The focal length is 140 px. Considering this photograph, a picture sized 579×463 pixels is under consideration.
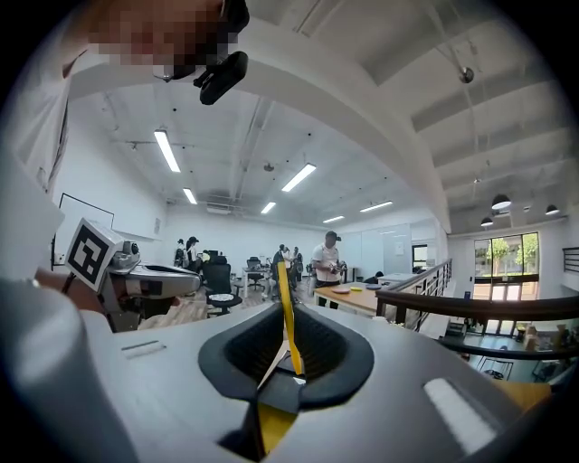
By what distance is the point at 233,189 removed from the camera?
4.366 meters

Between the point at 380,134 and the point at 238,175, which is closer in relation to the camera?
the point at 380,134

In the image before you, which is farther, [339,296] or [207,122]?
[207,122]

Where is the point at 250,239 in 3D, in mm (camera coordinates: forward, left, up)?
(5595, 1604, -185)

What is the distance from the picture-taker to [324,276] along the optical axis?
2209 mm

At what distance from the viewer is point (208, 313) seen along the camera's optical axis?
216.4 cm

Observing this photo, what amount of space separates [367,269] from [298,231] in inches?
137.28

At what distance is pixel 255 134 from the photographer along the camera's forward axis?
238.5cm

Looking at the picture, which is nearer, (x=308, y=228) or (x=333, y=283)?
(x=333, y=283)

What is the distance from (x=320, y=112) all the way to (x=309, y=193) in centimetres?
471.6

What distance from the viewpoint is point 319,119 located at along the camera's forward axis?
2.643 ft

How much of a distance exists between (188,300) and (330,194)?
234.18 inches

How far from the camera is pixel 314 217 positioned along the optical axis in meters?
6.764

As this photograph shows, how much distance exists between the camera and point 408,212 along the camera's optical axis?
3.845 m

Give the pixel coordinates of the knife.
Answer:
[283,279]

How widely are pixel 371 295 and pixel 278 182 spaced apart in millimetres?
4151

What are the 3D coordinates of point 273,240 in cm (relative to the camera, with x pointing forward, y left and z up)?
(594.8, 65.1, -27.4)

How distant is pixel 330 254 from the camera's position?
225.8 cm
